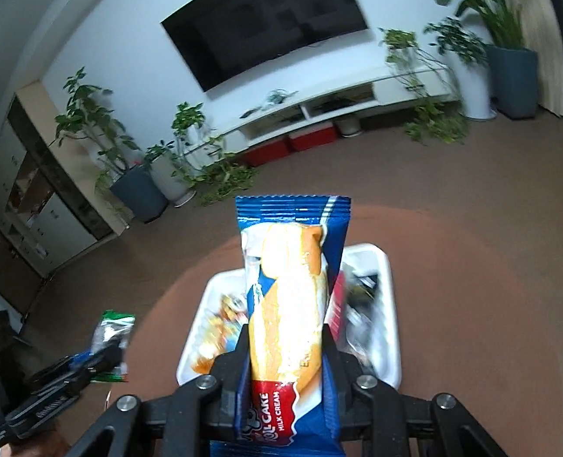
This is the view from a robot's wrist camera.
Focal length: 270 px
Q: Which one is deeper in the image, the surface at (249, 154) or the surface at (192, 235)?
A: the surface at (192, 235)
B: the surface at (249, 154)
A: B
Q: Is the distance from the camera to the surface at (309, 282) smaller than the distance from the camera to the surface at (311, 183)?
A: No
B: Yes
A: B
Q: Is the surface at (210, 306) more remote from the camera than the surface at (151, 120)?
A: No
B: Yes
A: A
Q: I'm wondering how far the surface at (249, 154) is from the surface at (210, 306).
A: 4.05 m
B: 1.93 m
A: B
